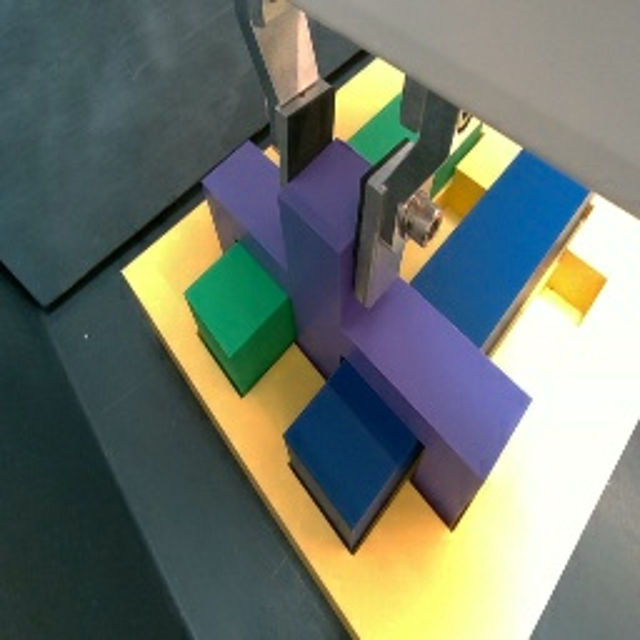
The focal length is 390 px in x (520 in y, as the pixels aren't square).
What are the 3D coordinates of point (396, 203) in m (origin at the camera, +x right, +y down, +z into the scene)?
(0.024, -0.025, 0.110)

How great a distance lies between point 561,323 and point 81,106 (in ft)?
1.089

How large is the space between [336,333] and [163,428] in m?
0.141

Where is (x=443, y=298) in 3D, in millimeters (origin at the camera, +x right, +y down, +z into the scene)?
(57, -8, 171)

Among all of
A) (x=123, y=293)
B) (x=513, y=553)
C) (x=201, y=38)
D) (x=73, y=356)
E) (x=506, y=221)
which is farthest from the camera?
(x=201, y=38)

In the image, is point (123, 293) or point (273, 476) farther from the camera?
point (123, 293)

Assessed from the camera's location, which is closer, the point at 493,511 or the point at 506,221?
the point at 493,511

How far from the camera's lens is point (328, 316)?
0.503 ft

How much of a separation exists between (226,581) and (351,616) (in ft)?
0.276

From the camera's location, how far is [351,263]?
0.433ft

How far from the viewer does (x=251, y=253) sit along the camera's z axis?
185 millimetres

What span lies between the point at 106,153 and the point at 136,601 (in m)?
0.233

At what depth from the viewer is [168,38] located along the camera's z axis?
30.5 cm

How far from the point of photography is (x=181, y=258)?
22.8 cm

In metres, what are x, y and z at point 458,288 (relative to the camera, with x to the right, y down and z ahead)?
(0.065, -0.011, 0.173)

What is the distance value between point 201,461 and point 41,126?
210mm

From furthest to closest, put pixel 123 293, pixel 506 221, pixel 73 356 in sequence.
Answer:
pixel 123 293 → pixel 73 356 → pixel 506 221

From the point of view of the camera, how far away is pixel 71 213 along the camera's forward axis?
0.929ft

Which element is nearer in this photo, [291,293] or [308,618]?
[291,293]

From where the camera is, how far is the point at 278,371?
19.3 centimetres

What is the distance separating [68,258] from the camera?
28.5 centimetres

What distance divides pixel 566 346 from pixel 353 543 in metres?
0.124

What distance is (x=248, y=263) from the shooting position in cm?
18.4
